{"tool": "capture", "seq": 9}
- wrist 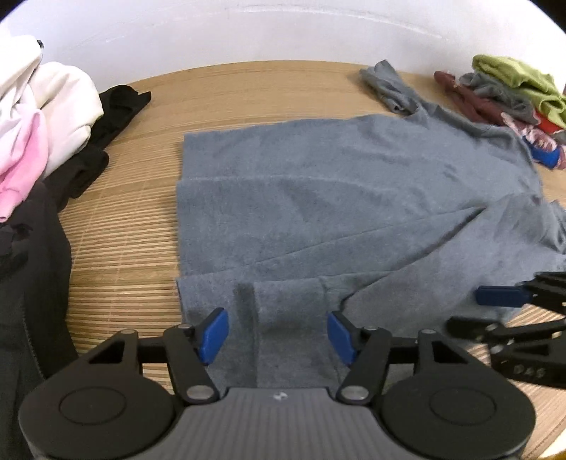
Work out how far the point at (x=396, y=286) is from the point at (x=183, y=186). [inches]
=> My estimate is 8.8 inches.
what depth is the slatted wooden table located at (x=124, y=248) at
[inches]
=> Its depth is about 9.4 inches.
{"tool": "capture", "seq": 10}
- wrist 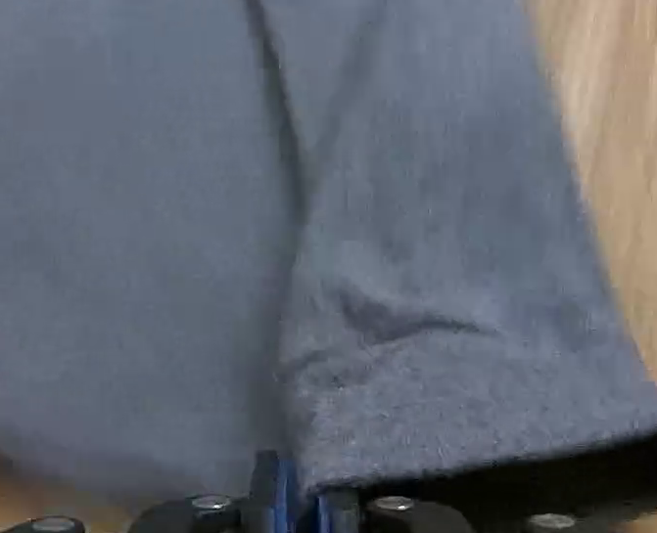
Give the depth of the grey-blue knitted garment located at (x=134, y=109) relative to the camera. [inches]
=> Maybe 11.8 inches.
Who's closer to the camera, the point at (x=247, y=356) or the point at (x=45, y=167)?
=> The point at (x=247, y=356) is nearer the lens.
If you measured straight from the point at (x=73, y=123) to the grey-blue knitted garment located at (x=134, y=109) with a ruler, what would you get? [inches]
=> I get 1.1 inches.
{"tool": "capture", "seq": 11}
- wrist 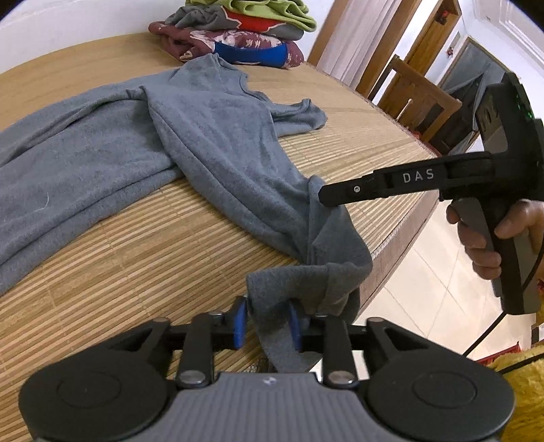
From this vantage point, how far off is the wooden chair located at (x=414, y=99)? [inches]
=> About 39.2 inches.
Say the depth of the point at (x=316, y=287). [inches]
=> I'd say 5.6 inches.
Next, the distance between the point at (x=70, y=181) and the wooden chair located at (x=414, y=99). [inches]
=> Best guess: 54.9 inches.
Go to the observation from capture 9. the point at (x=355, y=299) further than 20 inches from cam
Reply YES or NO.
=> NO
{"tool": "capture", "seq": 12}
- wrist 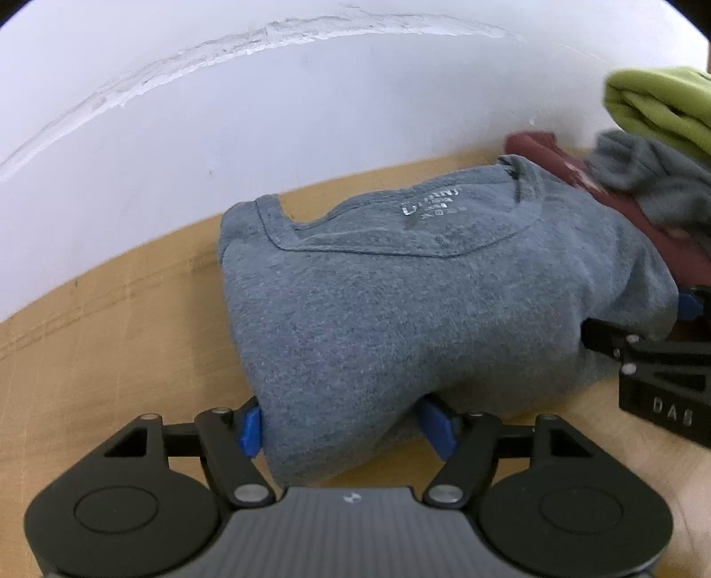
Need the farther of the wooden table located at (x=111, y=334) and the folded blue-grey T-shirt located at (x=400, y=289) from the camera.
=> The wooden table lies farther out.
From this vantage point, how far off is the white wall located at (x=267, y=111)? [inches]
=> I'd estimate 9.8 inches.
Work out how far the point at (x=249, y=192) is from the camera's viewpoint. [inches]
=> Maybe 11.7 inches.
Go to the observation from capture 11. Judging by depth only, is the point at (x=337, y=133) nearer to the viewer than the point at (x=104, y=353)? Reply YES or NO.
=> NO
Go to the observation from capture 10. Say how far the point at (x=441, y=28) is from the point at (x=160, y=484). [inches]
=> About 8.3 inches apart.
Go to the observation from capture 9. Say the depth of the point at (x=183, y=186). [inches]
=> That's 10.0 inches.
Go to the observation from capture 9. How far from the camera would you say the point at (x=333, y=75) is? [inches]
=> Maybe 20.3 inches.
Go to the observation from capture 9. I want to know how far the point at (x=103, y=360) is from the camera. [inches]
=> Somewhere near 2.9 inches.
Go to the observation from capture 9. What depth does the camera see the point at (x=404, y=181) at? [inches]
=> Roughly 11.6 inches from the viewpoint.
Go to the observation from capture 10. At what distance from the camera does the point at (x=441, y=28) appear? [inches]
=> About 11.5 inches.
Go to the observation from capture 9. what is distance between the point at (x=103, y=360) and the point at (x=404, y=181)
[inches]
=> Just about 13.1 inches.
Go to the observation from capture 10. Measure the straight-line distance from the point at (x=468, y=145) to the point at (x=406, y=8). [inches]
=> ~3.6 inches
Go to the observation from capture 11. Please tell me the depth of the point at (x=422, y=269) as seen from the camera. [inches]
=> Approximately 59.8 inches.
